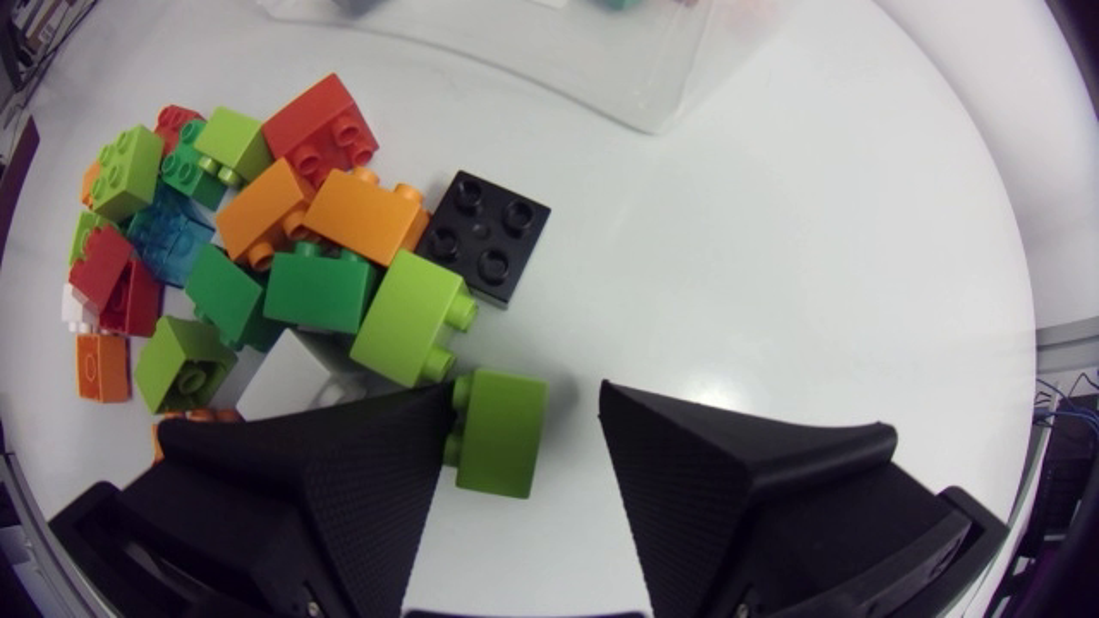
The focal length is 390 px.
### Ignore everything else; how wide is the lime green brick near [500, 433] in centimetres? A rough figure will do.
Something like 2 centimeters.

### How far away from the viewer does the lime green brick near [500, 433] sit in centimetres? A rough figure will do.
9 centimeters from the camera.

